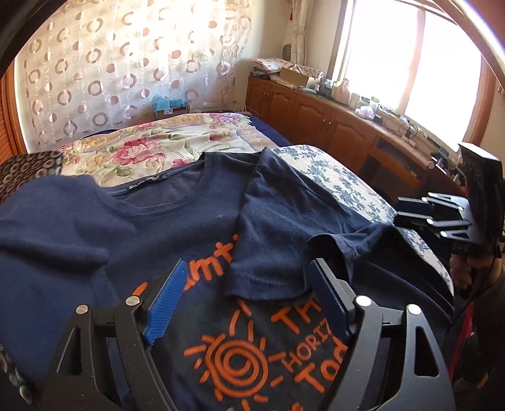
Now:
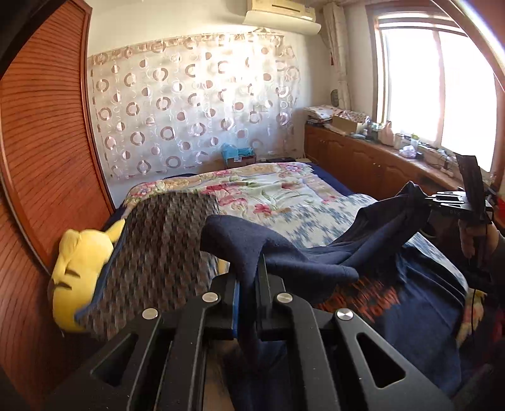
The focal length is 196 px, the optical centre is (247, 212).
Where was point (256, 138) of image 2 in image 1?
[192, 88]
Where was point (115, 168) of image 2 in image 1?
[41, 134]
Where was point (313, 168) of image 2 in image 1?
[251, 120]
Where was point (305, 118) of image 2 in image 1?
[250, 69]
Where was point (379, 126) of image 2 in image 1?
[334, 84]
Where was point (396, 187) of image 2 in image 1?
[348, 145]
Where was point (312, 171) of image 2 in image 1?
[250, 123]
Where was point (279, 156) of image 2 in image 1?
[216, 109]
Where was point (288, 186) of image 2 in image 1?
[217, 138]
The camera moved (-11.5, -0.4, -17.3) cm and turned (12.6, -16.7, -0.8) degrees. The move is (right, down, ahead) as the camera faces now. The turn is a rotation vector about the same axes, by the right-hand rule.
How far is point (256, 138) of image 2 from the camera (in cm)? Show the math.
Same point in image 1: (192, 88)
Lens distortion: too large to triangulate
Estimated depth ≈ 203.3 cm
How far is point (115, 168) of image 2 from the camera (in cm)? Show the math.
Same point in image 1: (41, 134)
Lens distortion: too large to triangulate
Estimated depth ≈ 166.7 cm
